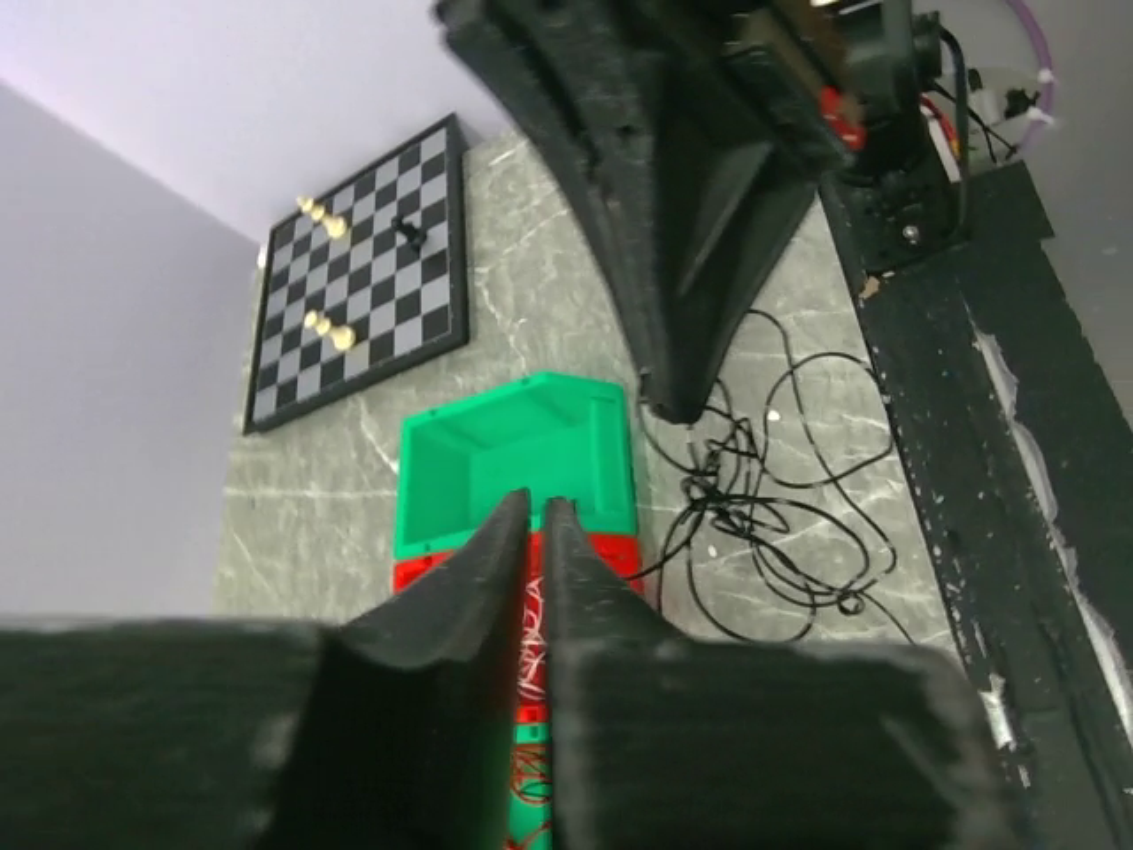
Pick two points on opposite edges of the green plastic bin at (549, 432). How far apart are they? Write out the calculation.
True span: about 18.6 cm
Edges: (400, 474), (629, 450)
Span in pixels = sqrt((629 - 400)^2 + (474 - 450)^2) = 230 px
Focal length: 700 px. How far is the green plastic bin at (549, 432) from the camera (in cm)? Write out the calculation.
Distance = focal length * true span / span in pixels = 700 * 18.6 / 230 = 56.6 cm
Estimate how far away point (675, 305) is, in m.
0.187
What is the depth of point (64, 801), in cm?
3.0
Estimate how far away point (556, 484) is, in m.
0.570
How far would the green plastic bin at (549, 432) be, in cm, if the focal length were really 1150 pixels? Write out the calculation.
Distance = focal length * true span / span in pixels = 1150 * 18.6 / 230 = 93.0 cm
